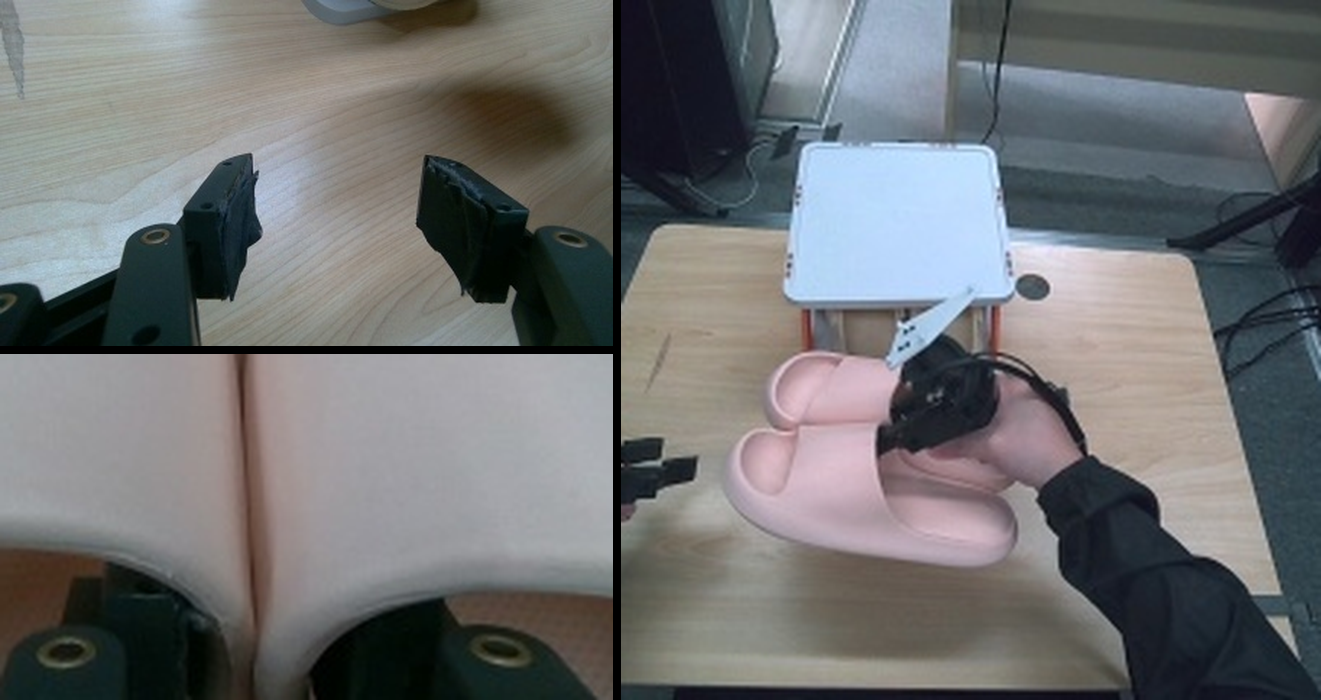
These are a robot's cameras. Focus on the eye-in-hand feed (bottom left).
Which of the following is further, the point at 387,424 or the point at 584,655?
the point at 584,655

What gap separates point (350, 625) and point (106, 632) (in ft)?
0.086

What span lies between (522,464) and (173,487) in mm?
39

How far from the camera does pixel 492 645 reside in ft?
0.252

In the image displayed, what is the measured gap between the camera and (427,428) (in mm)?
87

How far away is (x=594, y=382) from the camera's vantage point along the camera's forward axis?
9.1cm

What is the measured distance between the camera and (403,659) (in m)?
0.078

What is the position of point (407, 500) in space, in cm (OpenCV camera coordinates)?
(1.1, -0.3, 8.2)

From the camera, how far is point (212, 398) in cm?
10.1

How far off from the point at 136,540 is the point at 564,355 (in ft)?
0.186

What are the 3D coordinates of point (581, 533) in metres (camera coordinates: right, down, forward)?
(0.027, 0.001, 0.079)

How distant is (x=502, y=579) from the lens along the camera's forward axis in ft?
0.251

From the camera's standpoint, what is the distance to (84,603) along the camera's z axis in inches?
3.23

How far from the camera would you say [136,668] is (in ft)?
0.247

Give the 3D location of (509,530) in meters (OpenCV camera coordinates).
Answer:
(0.020, 0.000, 0.078)

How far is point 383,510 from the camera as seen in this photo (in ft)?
0.267

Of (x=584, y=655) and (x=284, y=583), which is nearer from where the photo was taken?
(x=284, y=583)

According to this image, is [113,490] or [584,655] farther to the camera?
[584,655]

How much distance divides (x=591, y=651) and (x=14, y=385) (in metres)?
0.116

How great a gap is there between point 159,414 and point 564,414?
4.8cm
